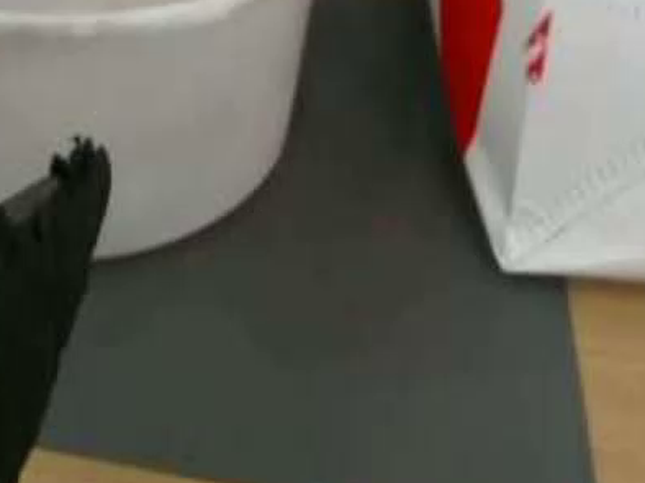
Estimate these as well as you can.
How far do you reckon the spot at (491, 58) is from the spot at (534, 292), in inches? Tell me briefly.
About 3.1 inches.
Order the spot at (534, 292) and the spot at (359, 151) by distance to the camera: which is closest? Answer in a sentence.
The closer one is the spot at (534, 292).
Is the distance from the camera to the spot at (491, 58) greater than the distance to the spot at (401, 103)?
no
As seen in the photo, which lies farther from the camera: the spot at (279, 262) or the spot at (617, 20)? Answer in a sentence.
I'd go with the spot at (279, 262).
Compute the depth of the spot at (575, 344) in camera coordinates. Use inches. Answer in a sentence.
That's 12.7 inches.
